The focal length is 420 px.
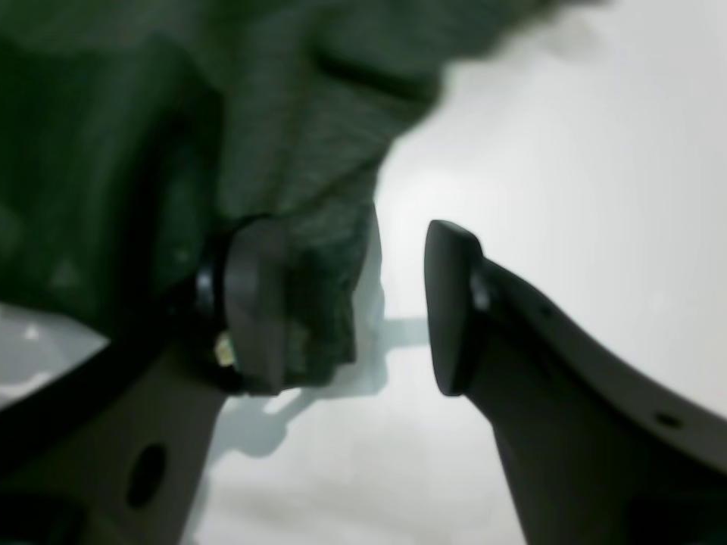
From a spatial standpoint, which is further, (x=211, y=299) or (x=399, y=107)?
(x=399, y=107)

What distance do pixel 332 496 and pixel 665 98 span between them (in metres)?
0.20

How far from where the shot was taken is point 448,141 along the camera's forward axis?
14.3cm

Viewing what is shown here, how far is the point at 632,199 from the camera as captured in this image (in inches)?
6.05

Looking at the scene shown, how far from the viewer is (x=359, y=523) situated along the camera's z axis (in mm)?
170

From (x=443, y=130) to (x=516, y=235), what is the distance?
1.84 inches

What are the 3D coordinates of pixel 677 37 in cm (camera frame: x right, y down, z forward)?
(11.0, -8.2, 14.0)

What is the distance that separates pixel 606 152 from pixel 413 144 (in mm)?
71

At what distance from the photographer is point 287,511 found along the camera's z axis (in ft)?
0.54

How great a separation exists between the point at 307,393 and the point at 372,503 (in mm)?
57

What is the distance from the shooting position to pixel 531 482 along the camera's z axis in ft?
0.24

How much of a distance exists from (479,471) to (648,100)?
15.8 cm

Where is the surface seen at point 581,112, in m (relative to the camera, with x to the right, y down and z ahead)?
(0.077, -0.056, 0.143)

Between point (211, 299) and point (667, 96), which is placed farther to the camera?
point (667, 96)

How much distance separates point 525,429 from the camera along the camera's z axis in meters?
0.07

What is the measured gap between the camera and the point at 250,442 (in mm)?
157

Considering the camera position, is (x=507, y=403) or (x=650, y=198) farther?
(x=650, y=198)

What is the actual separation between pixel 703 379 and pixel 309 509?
18.2 cm

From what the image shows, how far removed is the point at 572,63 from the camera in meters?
0.14

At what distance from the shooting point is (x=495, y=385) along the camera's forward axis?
81 mm

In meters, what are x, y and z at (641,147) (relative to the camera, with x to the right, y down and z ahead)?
(0.103, -0.046, 0.149)
